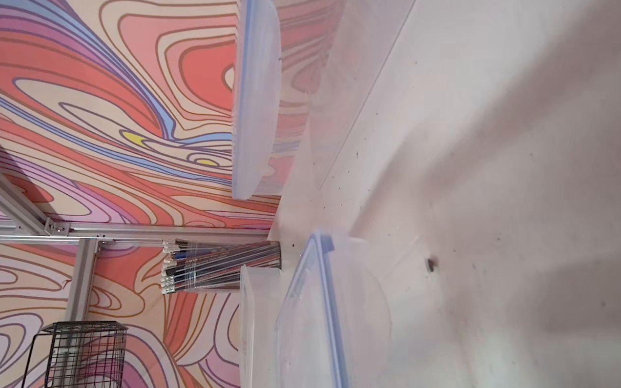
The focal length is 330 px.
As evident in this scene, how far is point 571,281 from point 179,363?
735mm

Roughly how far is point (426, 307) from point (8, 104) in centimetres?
55.3

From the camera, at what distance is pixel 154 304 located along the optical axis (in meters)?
0.70

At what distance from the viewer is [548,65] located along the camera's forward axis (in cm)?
10.1

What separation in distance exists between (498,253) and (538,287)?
0.02m

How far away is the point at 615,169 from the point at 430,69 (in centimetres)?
10.0

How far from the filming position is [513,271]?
10.6cm

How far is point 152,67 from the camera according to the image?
41.1 centimetres

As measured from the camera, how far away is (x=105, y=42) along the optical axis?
1.252 feet

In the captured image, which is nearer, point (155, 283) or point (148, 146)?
point (148, 146)

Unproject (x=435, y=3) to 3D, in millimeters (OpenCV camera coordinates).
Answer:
(61, -86, 165)

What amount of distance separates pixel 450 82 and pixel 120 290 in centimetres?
76.0

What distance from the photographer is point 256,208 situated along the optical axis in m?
0.71

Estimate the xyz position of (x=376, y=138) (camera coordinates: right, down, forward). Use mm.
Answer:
(45, -34, 221)

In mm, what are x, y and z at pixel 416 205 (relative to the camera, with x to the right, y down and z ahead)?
(55, 6, 168)

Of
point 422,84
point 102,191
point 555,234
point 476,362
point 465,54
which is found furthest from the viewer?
point 102,191

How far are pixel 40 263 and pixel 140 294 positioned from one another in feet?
0.65

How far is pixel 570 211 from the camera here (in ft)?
0.29

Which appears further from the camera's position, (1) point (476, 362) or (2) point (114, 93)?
(2) point (114, 93)

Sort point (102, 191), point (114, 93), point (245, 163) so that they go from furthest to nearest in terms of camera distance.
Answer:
point (102, 191) → point (114, 93) → point (245, 163)

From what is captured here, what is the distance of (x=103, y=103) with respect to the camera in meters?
0.46

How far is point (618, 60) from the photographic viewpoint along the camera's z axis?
0.269 ft

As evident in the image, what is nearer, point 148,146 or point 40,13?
point 40,13
